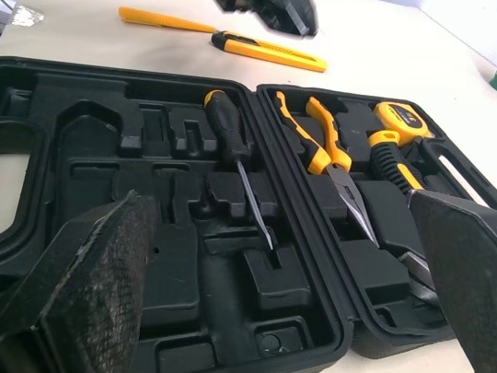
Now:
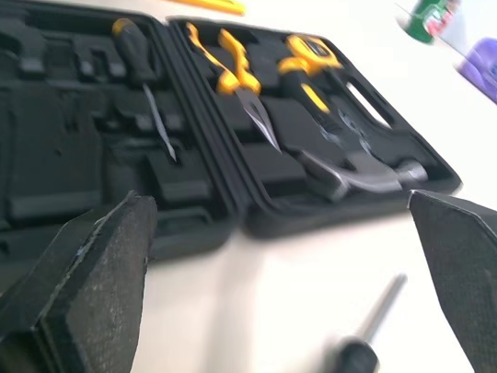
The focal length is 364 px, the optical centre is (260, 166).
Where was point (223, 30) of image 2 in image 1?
[312, 99]
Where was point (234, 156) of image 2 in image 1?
[333, 255]
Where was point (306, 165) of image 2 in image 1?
[411, 269]
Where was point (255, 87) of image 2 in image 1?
[347, 164]
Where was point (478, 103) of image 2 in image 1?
out of view
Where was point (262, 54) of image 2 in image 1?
[352, 125]
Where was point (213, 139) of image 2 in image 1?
[309, 233]
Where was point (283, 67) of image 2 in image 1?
[374, 141]
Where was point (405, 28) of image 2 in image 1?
[489, 80]
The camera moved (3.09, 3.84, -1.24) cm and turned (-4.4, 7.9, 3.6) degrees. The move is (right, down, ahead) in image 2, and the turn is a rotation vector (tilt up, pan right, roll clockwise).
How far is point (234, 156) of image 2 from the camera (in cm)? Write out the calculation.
Same point in image 1: (333, 255)
Lens distortion: small
Without the rotation = (333, 255) rotated by (4.4, -7.9, -3.6) degrees = (286, 221)
Parallax in y = 221 - 156 = 65 px
Pixels from centre = 221 - 166 = 55 px
Depth = (focal length × move down - pixels from centre × move ahead) / parallax = (364 × 3.84 - 55 × (-1.24)) / 65 = (1397.76 - (-68.2)) / 65 = 1465.96 / 65 = 22.6 cm
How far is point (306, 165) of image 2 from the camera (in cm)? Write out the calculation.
Same point in image 1: (411, 269)
Lens distortion: small
Without the rotation = (411, 269) rotated by (4.4, -7.9, -3.6) degrees = (358, 228)
Parallax in y = 228 - 165 = 63 px
Pixels from centre = 228 - 166 = 62 px
Depth = (focal length × move down - pixels from centre × move ahead) / parallax = (364 × 3.84 - 62 × (-1.24)) / 63 = (1397.76 - (-76.88)) / 63 = 1474.64 / 63 = 23.4 cm
